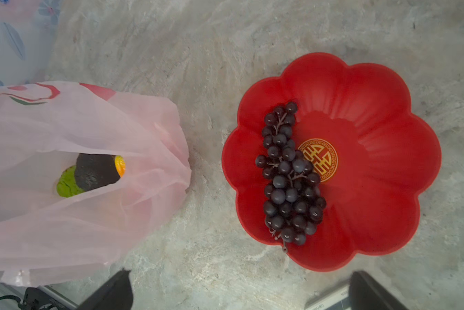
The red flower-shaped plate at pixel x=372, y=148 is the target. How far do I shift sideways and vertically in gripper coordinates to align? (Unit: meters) Move 0.180 m right and 0.048 m down.
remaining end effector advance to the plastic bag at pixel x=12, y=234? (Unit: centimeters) About 4.6 cm, forward only.
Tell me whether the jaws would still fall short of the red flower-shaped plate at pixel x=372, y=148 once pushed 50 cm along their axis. no
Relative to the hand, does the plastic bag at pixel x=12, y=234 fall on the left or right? left
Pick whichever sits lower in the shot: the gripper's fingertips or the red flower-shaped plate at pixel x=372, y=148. The gripper's fingertips are lower in the shot.
